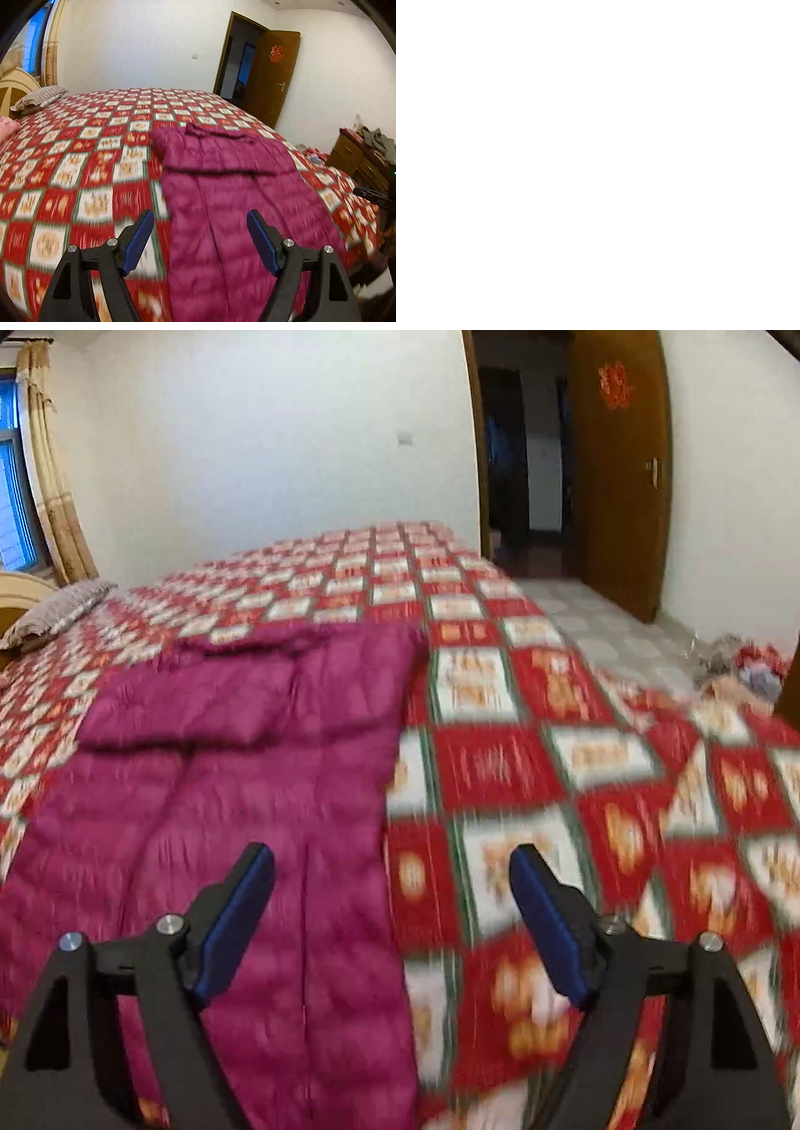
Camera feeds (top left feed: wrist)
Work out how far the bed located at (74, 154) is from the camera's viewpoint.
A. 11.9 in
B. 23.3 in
A
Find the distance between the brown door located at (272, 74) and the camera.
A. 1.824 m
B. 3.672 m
A
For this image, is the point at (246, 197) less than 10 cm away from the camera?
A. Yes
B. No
B
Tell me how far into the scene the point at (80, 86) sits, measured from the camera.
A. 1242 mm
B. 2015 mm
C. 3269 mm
A
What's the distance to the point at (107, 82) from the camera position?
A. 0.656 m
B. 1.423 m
B
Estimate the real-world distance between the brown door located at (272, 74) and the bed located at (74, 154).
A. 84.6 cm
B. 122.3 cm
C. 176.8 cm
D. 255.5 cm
D
